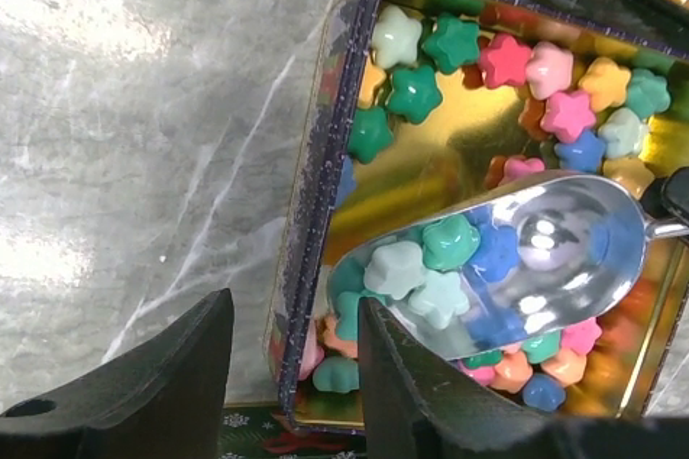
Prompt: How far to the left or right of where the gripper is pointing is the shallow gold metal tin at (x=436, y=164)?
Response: 5.9 centimeters right

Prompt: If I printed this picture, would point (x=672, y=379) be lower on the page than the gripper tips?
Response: yes

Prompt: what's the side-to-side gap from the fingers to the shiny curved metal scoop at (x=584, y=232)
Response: 10.5 centimeters right

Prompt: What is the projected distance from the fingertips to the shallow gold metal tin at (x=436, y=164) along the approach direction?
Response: 10.8 centimeters

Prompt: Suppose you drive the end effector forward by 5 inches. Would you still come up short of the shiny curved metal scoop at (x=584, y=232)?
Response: no

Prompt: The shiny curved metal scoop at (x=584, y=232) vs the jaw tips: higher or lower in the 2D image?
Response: higher

